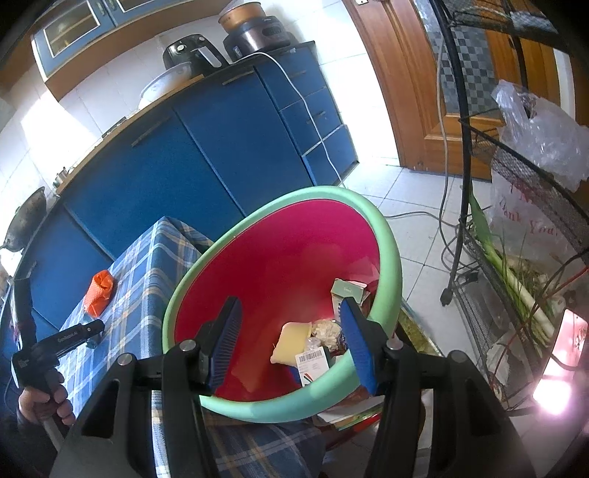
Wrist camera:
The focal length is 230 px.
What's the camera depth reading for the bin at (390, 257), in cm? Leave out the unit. 14.3
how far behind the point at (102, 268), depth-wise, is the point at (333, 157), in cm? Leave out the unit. 59.1
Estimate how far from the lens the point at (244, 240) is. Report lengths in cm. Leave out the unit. 30.4
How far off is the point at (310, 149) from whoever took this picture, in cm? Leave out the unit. 101.1
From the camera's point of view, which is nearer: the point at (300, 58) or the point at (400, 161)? point at (300, 58)
